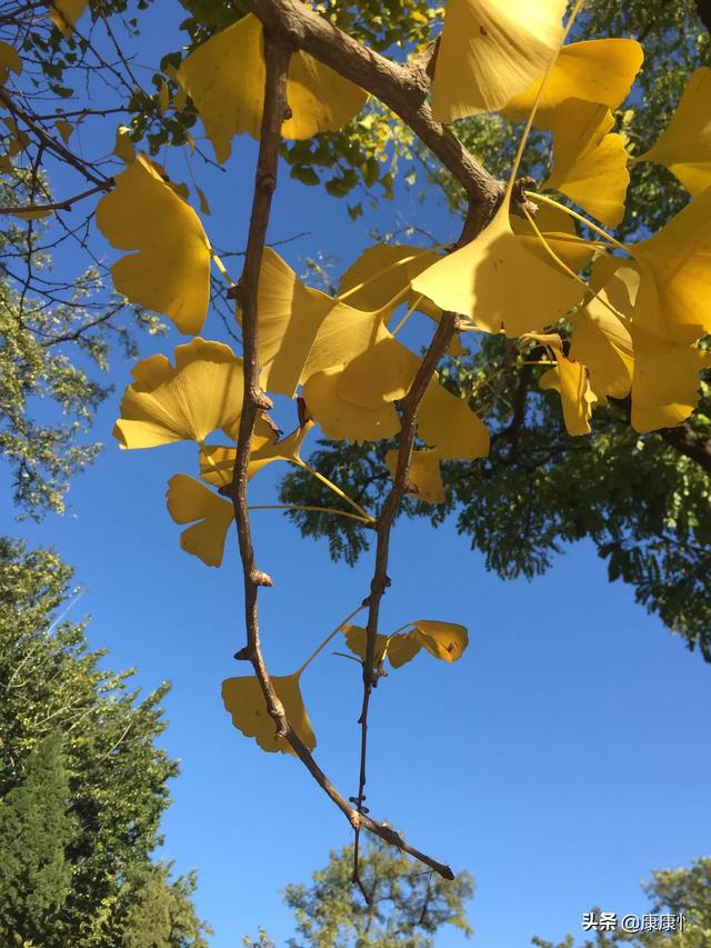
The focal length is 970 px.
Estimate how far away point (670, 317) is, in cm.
28.7
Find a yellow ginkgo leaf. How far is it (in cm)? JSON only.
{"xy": [246, 89], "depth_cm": 37.8}
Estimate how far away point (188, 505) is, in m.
0.431
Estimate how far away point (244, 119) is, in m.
0.384
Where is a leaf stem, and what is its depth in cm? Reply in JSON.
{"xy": [308, 508], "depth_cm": 40.4}
